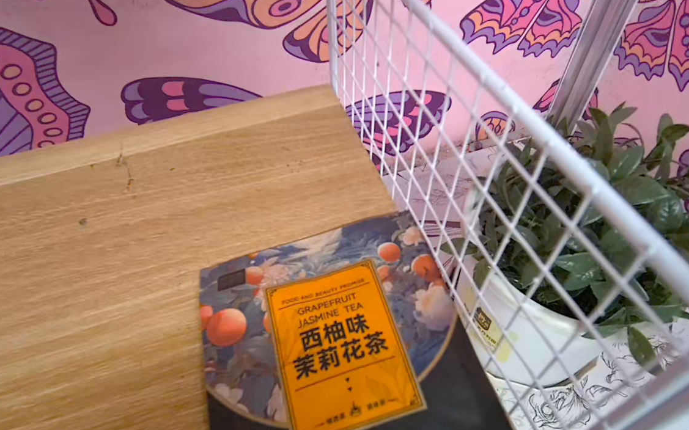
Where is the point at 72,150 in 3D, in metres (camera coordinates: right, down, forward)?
(-0.122, -0.025, 0.198)

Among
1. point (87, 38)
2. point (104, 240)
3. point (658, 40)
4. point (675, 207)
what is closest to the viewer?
point (104, 240)

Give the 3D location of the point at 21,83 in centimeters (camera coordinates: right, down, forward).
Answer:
(-28.5, -10.6, 39.9)

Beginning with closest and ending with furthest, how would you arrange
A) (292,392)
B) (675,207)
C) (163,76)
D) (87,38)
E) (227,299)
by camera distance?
(292,392), (227,299), (675,207), (87,38), (163,76)

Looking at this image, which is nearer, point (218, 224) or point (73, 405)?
point (73, 405)

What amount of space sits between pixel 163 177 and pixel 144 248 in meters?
0.037

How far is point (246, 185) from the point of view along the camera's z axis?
0.581 ft

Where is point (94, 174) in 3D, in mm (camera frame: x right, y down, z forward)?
(-106, -15, 187)

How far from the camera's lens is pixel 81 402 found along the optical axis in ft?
0.392

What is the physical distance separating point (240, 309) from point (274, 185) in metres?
0.059

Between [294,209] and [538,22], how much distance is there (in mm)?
498

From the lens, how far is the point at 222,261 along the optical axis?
15.1 cm

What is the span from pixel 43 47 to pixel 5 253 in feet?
0.984

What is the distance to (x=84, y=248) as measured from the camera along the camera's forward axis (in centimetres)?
16.0

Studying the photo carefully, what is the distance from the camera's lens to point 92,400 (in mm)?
120

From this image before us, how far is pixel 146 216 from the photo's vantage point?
169mm

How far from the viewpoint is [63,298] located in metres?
0.145

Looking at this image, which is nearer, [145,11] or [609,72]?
[145,11]

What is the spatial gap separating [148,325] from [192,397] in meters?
0.031

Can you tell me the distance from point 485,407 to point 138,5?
418mm

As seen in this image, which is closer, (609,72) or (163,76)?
(163,76)

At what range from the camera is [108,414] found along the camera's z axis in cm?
11.7

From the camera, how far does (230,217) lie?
6.50 inches
